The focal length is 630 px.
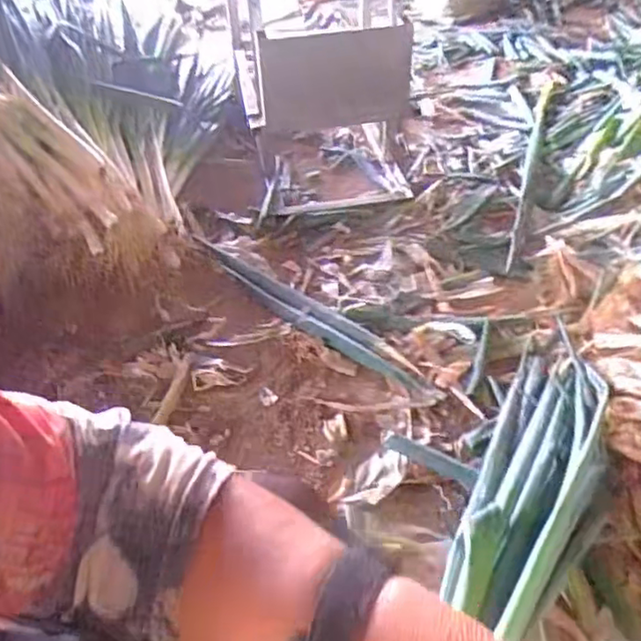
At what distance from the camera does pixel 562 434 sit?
0.880 m

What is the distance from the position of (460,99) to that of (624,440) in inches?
48.70

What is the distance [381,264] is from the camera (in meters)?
1.228

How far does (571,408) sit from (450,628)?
2.459 feet

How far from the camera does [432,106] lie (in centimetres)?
172.8

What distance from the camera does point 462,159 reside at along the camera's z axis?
4.992 ft

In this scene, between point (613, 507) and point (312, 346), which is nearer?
point (613, 507)

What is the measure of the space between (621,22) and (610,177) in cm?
124.5

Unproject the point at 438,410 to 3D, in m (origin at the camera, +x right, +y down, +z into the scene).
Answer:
(0.180, 0.137, 0.962)

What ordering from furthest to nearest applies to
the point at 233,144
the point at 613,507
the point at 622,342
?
1. the point at 233,144
2. the point at 622,342
3. the point at 613,507

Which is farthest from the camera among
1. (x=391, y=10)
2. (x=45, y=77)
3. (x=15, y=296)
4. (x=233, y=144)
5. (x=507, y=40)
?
(x=391, y=10)

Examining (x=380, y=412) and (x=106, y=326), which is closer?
(x=380, y=412)

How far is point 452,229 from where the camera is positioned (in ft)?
4.276

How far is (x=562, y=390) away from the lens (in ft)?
3.040

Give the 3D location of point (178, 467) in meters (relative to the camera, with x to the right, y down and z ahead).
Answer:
(-0.066, 0.068, 0.292)

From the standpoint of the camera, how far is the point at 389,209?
4.369ft

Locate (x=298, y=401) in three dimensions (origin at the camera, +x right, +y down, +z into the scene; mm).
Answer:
(-34, 127, 991)

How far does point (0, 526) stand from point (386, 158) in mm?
1352

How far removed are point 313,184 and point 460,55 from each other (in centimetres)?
84.4

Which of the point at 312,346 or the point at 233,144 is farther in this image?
the point at 233,144

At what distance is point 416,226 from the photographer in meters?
1.307

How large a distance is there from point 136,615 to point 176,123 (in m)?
1.280

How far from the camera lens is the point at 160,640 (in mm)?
274
